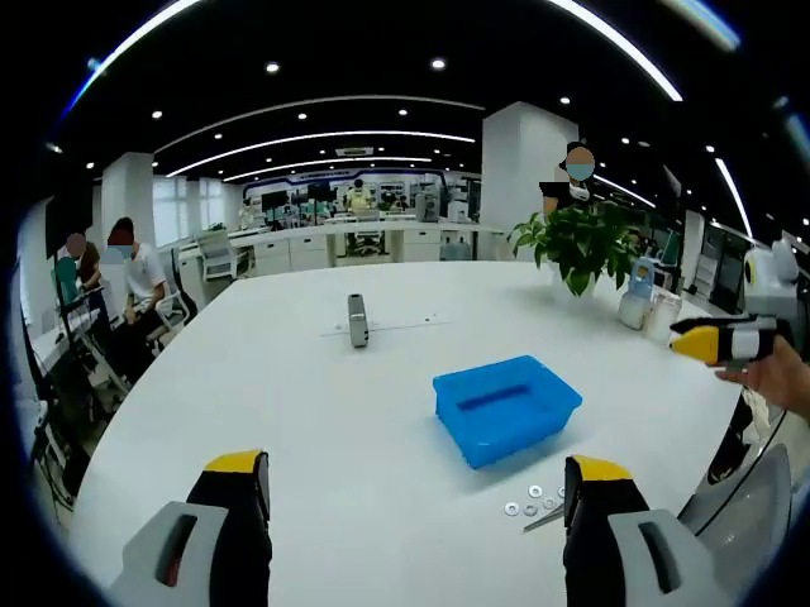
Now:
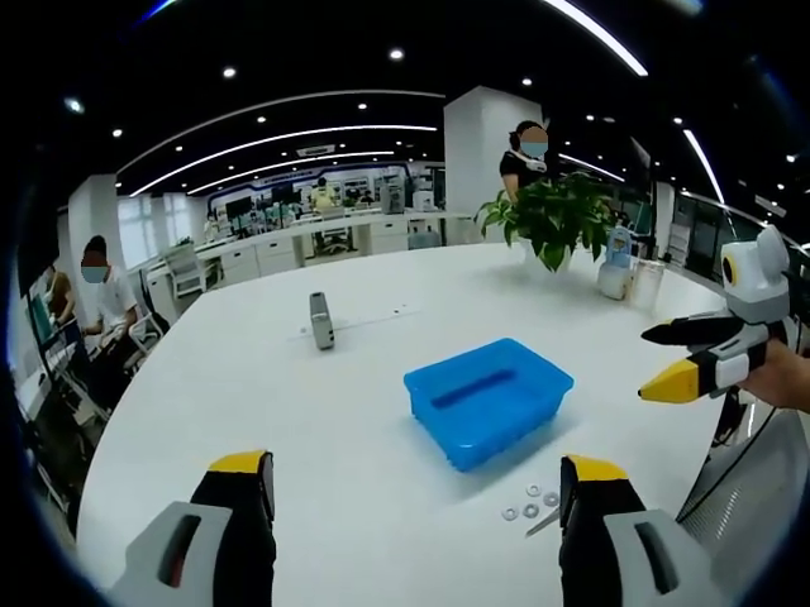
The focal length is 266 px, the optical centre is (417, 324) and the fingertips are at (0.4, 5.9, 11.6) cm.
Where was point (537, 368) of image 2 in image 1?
[551, 386]
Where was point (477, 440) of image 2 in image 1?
[493, 440]
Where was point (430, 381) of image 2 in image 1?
[455, 386]
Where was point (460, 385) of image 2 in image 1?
[481, 393]
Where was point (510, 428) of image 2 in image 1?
[521, 434]
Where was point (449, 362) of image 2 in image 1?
[474, 371]
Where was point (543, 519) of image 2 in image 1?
[541, 518]
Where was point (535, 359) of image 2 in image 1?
[551, 377]
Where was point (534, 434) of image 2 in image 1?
[542, 443]
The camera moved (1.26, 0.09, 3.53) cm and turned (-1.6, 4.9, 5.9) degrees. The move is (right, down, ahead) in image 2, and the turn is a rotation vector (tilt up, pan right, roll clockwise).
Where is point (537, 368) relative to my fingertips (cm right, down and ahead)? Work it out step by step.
Match in image 1: (551, 386)
Lens distortion: too large to triangulate
Depth by eye ≈ 31.6 cm
Right of the camera ≈ 15.5 cm
Down from the camera ≈ 5.7 cm
From the fingertips = (right, down, depth) - fingertips = (15.5, 5.7, 31.6) - (0.4, 5.9, 11.6) = (15.1, -0.2, 20.0) cm
Is that point where the fingertips would close? no
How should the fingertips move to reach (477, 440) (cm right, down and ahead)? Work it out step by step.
Match in image 1: (493, 440)
Lens distortion: too large to triangulate
Depth by eye ≈ 21.5 cm
Right of the camera ≈ 5.3 cm
Down from the camera ≈ 10.3 cm
From the fingertips = (right, down, depth) - fingertips = (5.3, 10.3, 21.5) - (0.4, 5.9, 11.6) = (4.9, 4.4, 9.9) cm
Is that point where the fingertips would close? no
